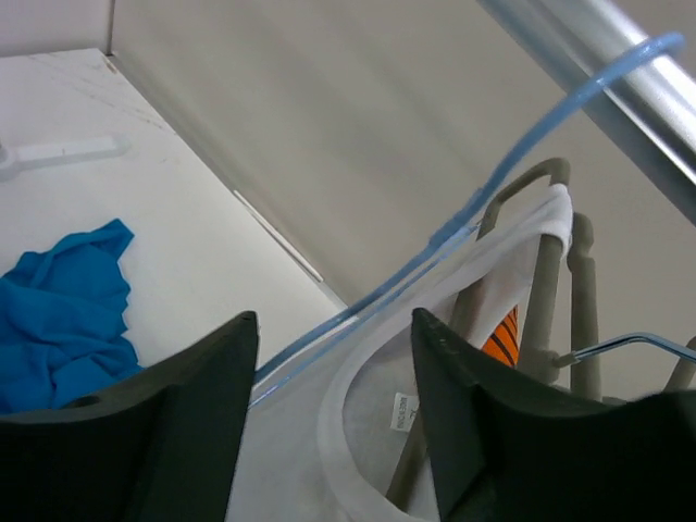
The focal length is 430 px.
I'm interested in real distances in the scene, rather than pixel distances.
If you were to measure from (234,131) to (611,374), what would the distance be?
0.705 metres

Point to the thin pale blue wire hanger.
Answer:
(479, 207)

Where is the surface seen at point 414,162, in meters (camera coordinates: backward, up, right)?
(-0.596, 0.141, 0.090)

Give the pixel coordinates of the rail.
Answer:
[639,107]

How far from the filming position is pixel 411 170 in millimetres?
604

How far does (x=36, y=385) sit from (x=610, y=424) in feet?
1.853

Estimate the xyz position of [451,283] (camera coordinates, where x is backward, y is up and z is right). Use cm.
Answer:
(-21.3, -0.9, 5.0)

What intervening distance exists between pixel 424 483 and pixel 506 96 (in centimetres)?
45.0

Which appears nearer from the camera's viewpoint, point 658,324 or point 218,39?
point 658,324

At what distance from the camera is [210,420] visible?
0.096 metres

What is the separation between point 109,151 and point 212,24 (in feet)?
0.881

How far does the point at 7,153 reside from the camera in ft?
1.978

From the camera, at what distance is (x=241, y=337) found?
12.4 cm

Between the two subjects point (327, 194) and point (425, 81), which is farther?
point (327, 194)

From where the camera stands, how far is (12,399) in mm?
445

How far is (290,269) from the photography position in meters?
0.776

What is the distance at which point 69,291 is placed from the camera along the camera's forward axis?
1.777 ft

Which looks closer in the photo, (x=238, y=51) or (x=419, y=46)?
(x=419, y=46)

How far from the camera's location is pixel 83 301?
52.4 cm
